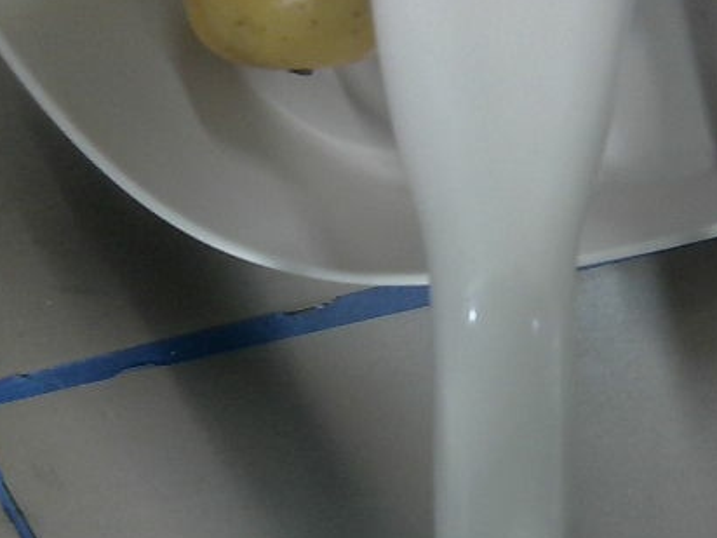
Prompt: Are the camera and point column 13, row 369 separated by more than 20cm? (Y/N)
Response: Y

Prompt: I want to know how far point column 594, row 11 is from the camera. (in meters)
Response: 0.115m

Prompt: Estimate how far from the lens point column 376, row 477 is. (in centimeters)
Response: 27.5cm

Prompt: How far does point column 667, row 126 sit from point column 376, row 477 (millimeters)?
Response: 151mm

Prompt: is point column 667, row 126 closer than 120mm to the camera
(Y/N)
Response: N

